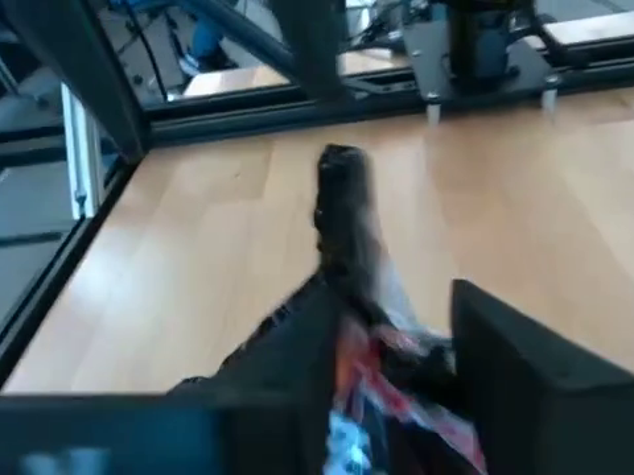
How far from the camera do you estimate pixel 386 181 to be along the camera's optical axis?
0.343 m

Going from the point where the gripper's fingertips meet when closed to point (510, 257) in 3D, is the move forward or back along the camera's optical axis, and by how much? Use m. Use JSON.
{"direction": "forward", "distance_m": 0.152}

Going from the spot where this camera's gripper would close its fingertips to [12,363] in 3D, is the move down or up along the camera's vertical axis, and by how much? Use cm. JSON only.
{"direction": "down", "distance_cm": 6.0}

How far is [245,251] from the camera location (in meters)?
0.312

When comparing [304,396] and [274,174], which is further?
[274,174]

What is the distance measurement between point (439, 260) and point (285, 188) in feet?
0.491

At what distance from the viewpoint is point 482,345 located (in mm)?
81

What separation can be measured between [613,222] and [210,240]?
28.0 cm

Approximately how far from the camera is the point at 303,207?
0.337m

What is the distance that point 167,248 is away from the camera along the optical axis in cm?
33.2

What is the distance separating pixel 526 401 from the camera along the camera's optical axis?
66 mm

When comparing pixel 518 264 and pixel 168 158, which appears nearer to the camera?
pixel 518 264

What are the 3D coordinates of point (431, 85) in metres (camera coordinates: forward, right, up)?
(0.400, 0.108, 0.144)

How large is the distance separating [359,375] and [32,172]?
495 millimetres

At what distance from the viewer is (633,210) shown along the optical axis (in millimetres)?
269

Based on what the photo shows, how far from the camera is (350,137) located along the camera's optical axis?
403 millimetres

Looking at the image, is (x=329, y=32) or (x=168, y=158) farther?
(x=168, y=158)

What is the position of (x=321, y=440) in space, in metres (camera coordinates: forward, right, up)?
(0.083, 0.001, -0.039)

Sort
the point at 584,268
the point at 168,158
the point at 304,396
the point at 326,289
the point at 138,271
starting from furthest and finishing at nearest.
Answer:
the point at 168,158 → the point at 138,271 → the point at 584,268 → the point at 326,289 → the point at 304,396

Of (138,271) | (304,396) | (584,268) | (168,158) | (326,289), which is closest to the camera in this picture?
(304,396)

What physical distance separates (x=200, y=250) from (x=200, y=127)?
18.3 cm

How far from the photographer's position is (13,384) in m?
0.263

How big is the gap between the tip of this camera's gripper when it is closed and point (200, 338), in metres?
0.180

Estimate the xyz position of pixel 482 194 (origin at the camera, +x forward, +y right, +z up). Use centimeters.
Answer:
(30.9, 12.2, 3.2)

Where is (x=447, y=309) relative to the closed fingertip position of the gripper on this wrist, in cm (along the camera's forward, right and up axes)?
(13.3, 5.7, -2.2)

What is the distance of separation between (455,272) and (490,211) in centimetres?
6.5

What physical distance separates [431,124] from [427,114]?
1.9cm
